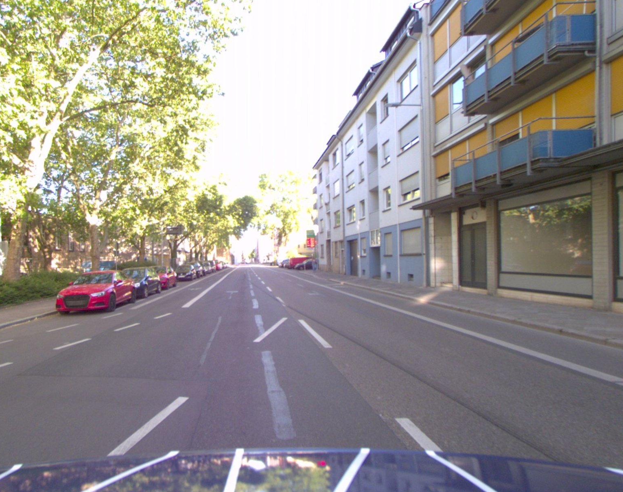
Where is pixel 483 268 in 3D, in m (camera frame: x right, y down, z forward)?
(6.07, 0.90, 15.20)

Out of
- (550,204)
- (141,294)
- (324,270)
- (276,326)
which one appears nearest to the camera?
(276,326)

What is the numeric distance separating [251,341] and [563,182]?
31.0 ft

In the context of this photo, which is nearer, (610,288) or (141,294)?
(610,288)

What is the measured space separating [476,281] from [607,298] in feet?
16.7

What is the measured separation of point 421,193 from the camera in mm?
19571

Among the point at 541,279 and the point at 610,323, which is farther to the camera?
the point at 541,279

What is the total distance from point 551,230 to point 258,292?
11.7 m

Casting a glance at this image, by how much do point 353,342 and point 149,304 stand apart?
33.0ft

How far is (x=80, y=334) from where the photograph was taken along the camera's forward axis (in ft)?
26.5

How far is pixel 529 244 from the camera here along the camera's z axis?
1453cm

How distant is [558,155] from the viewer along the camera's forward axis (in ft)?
34.6

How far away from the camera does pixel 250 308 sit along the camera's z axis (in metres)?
12.6

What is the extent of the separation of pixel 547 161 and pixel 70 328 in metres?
13.0

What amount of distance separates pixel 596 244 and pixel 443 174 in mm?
7941

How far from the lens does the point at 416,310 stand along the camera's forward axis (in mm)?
13001

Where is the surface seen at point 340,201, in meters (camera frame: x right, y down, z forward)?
(2.20, -4.05, 35.27)

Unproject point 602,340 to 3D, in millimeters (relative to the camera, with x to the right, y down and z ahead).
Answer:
(5296, 1815, 8107)

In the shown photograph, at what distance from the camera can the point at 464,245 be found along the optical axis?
53.5 ft

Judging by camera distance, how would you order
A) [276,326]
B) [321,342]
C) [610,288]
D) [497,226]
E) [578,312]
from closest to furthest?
[321,342]
[276,326]
[610,288]
[578,312]
[497,226]

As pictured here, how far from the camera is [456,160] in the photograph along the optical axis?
1698 cm

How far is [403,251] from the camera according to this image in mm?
22028

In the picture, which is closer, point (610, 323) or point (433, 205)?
point (610, 323)
